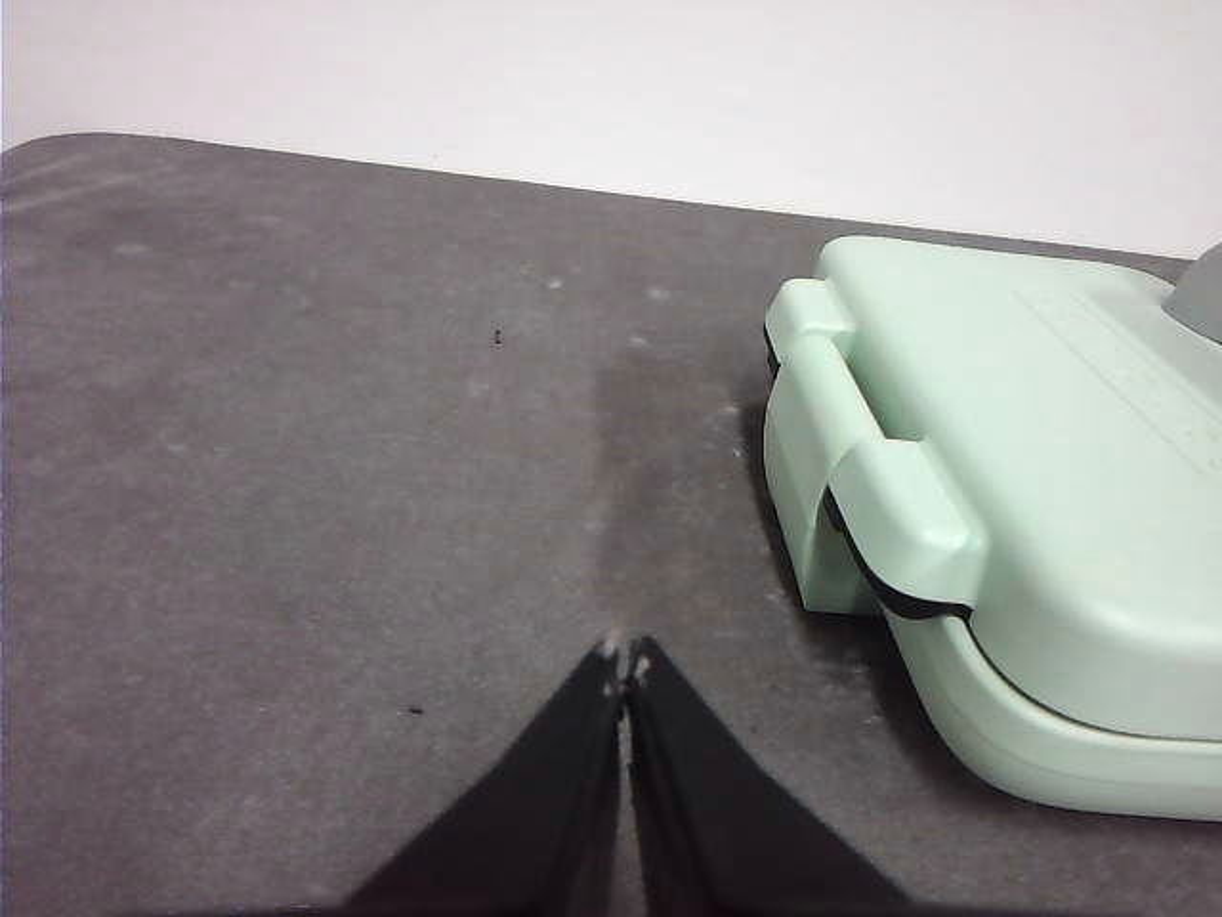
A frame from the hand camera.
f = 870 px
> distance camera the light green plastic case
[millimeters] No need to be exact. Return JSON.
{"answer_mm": 245}
